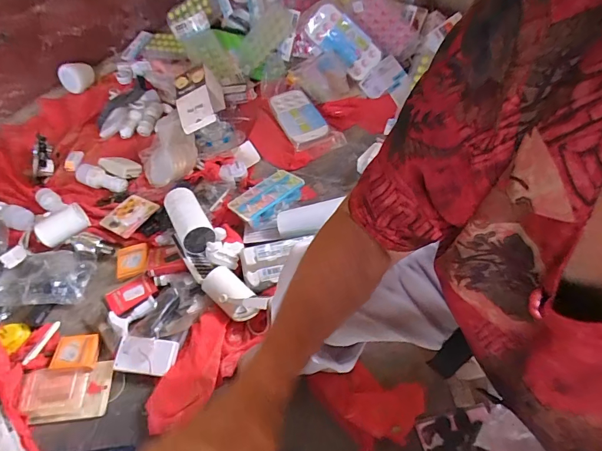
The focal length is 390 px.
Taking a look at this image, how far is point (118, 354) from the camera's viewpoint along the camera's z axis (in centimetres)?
79.5

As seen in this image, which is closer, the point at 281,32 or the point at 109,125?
the point at 109,125

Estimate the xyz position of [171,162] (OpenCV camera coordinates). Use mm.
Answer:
(-377, -183, 1129)

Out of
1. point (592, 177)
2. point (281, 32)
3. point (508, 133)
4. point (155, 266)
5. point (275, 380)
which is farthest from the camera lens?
point (281, 32)

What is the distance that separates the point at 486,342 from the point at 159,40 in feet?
5.081

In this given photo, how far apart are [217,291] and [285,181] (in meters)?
0.345

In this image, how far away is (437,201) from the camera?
286 millimetres

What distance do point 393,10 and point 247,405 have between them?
1.429m

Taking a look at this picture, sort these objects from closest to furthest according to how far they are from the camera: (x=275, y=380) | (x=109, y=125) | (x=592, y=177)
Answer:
(x=592, y=177) → (x=275, y=380) → (x=109, y=125)

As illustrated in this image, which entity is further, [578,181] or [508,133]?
[508,133]

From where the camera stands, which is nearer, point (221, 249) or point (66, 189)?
point (221, 249)

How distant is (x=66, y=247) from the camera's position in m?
0.996

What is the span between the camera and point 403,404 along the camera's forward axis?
2.377 feet

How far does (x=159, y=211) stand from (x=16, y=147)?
596 mm

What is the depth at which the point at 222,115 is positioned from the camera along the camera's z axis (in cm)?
123.6

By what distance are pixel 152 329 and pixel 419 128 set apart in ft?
2.406

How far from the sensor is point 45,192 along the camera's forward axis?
1072 mm

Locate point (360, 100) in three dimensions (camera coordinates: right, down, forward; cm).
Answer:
(20.0, -42.3, 130.9)

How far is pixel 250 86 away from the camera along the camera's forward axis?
1331 mm

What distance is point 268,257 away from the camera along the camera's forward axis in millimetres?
865

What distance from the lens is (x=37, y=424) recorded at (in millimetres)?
757

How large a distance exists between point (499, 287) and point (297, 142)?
0.963 meters

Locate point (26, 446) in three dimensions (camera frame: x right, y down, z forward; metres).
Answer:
(-0.512, 0.412, 0.722)
